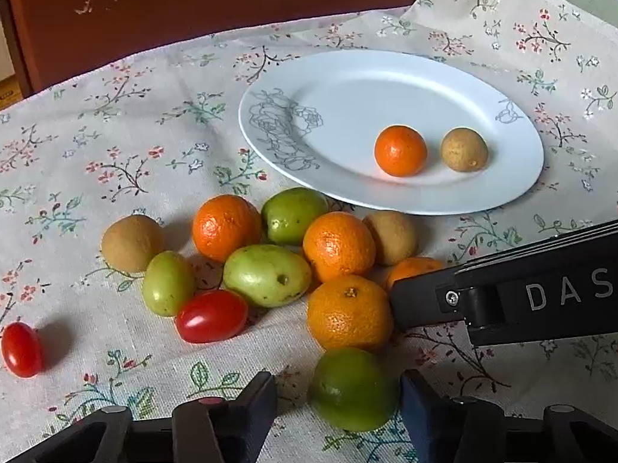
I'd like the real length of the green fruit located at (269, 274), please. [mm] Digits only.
37
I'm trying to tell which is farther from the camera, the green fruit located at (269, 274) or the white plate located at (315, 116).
white plate
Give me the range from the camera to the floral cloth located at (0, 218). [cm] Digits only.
22
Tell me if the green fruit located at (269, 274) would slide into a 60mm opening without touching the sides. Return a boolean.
true
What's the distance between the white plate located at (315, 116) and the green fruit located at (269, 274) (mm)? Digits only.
151
